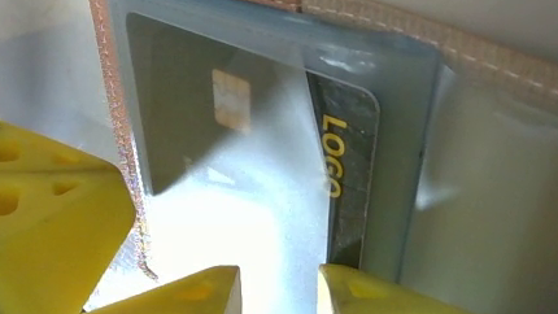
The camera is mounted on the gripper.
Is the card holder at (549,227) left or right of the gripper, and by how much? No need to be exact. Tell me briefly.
4 cm right, approximately.

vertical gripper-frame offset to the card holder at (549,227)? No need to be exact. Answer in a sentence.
Go 3 cm up.

